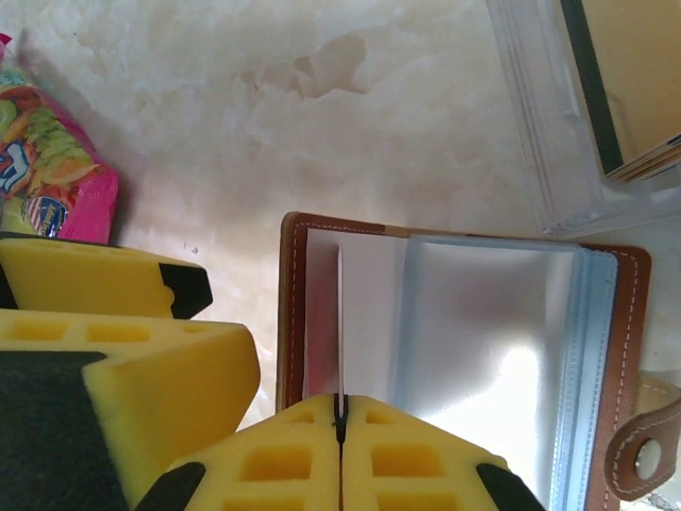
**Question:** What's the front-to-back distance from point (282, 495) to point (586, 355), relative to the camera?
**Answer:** ~0.079 m

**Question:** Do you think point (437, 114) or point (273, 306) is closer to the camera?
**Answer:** Point (437, 114)

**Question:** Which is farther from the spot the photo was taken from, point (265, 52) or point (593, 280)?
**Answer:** Point (265, 52)

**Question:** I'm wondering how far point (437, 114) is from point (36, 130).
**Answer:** ~0.272 m

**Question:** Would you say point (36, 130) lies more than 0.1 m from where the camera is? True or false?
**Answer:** True

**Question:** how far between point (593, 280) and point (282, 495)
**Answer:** ~0.120 m

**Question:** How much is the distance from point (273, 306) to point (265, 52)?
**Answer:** ~0.131 m

